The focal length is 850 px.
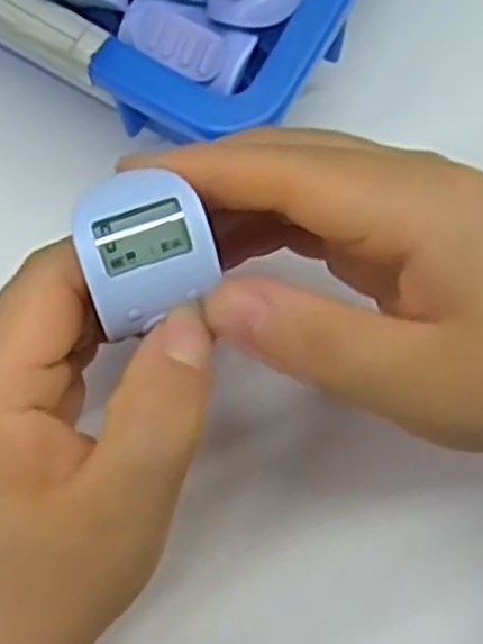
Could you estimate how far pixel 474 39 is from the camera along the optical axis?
430 mm

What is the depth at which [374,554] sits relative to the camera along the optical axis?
286 millimetres

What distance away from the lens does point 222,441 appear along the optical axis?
287 mm

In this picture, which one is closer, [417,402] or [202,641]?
[417,402]

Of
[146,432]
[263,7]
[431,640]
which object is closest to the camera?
[146,432]

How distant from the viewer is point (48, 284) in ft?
0.670

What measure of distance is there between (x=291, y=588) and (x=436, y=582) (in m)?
0.048

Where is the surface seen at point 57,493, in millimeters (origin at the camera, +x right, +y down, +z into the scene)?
(-42, 39, 190)

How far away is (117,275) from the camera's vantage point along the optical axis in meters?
0.195

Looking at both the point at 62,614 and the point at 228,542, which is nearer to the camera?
the point at 62,614

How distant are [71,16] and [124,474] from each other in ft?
0.457

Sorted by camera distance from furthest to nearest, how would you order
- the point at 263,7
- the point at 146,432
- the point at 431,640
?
1. the point at 431,640
2. the point at 263,7
3. the point at 146,432

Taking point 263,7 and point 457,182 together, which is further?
point 263,7

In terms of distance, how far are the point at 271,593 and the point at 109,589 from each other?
0.327ft

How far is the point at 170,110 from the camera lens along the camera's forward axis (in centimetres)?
25.2

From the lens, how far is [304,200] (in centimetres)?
19.8

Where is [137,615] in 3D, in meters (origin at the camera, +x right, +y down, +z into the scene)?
(-0.034, 0.096, 0.271)

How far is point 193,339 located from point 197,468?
97mm

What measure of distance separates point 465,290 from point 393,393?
2.9 cm

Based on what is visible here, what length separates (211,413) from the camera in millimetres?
287

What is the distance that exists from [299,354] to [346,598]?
125mm

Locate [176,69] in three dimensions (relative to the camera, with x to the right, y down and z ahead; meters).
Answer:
(-0.019, -0.073, 0.250)

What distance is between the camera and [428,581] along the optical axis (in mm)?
282
